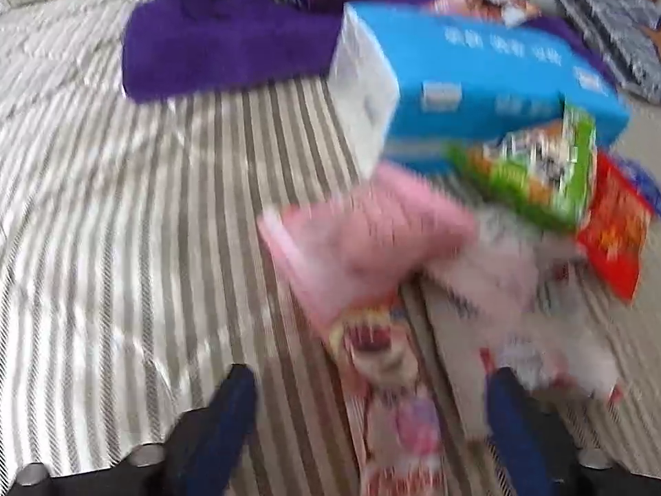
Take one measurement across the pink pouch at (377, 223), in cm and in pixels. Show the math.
Physical size ~ 6.2 cm
Endpoints: (285, 277), (435, 190)
Size in pixels = sqrt((435 - 285)**2 + (277 - 190)**2) = 173 px
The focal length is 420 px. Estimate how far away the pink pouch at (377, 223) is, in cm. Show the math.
Distance from the camera = focal length * physical size / size in pixels = 420 * 6.2 / 173 = 15.1 cm
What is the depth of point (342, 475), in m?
0.123
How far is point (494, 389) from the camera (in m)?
0.103
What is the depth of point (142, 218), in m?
0.160
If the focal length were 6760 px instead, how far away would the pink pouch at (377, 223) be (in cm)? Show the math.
Distance from the camera = focal length * physical size / size in pixels = 6760 * 6.2 / 173 = 242.3 cm
